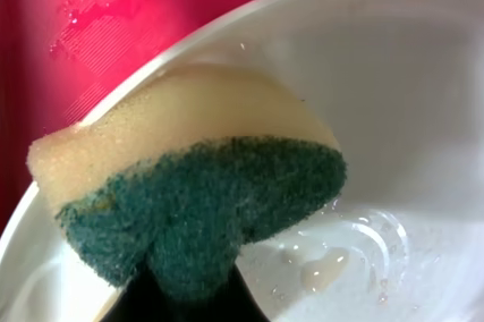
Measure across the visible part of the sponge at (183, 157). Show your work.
True span ≈ 3.7 cm
Opposite edges: (146, 86), (236, 258)
Span in pixels = √((236 − 146)² + (258 − 86)²) = 194 px
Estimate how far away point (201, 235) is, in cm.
6.5
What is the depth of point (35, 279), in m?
0.083
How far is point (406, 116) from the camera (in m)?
0.092
